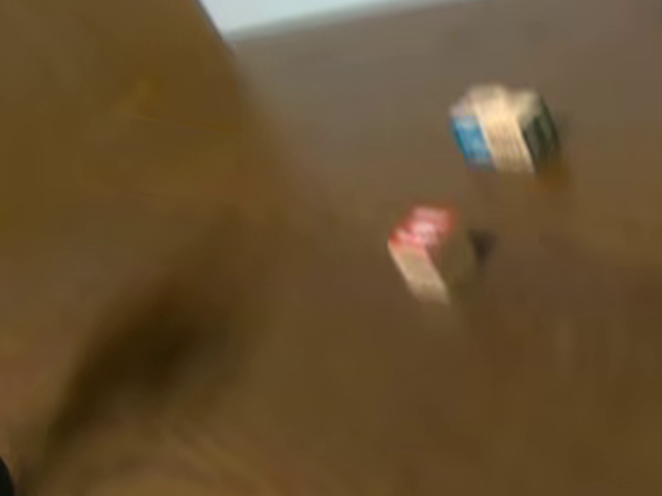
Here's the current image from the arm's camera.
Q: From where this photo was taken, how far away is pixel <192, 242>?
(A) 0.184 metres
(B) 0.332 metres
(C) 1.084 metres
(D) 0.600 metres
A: (D) 0.600 metres
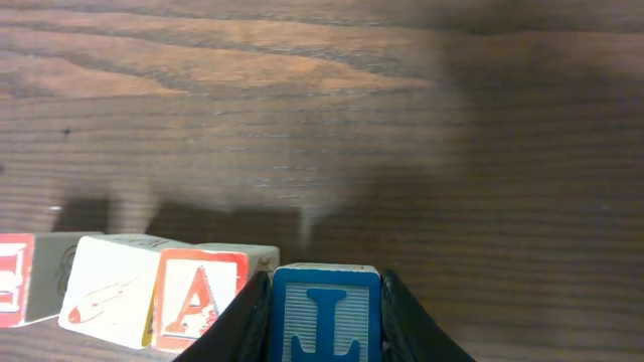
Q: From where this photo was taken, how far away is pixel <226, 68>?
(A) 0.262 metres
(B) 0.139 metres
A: (B) 0.139 metres
